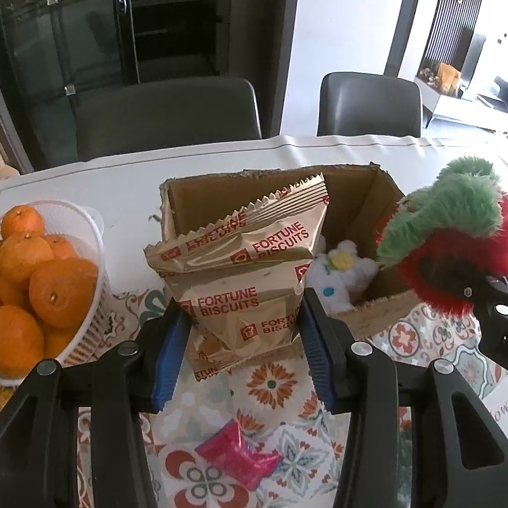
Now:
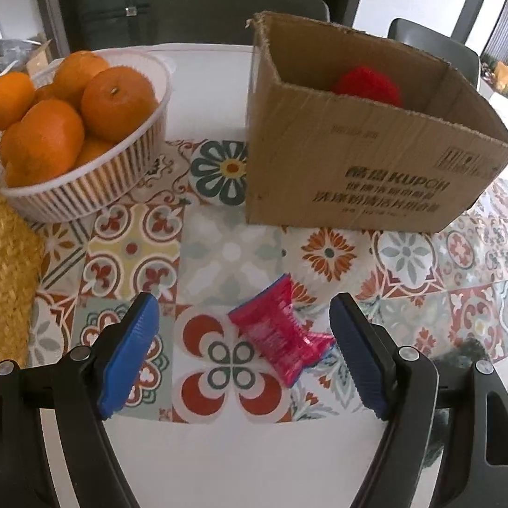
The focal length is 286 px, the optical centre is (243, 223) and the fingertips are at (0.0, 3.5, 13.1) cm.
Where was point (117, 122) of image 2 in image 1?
[65, 321]
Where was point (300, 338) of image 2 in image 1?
[251, 465]
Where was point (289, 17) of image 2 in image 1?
[196, 179]
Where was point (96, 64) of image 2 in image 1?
[33, 249]
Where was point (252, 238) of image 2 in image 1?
[202, 385]
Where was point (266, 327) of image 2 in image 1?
[224, 459]
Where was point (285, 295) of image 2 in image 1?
[233, 436]
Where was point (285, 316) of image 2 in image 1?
[236, 453]
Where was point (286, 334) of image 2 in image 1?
[240, 464]
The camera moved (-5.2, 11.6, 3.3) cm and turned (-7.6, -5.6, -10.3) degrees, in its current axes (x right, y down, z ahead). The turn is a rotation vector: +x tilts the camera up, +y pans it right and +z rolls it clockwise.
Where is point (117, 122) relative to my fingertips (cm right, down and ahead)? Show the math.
Same point in image 1: (65, 321)
Lens distortion: too large to triangulate
Estimated depth: about 21.1 cm
Right of the camera: about -10.5 cm
Down from the camera: about -8.3 cm
From the fingertips = (right, down, depth) - fingertips = (-10.5, -8.3, 21.1) - (0.0, 3.5, 13.1) = (-10.5, -11.8, 8.0) cm
Between the fingers? no
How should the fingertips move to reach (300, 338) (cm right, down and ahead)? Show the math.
Same point in image 1: (251, 465)
Lens distortion: too large to triangulate
Estimated depth: about 19.1 cm
Right of the camera: about 4.1 cm
Down from the camera: about 8.3 cm
From the fingertips = (right, down, depth) - fingertips = (4.1, 8.3, 19.1) - (0.0, 3.5, 13.1) = (4.1, 4.8, 6.0) cm
Between the fingers? no
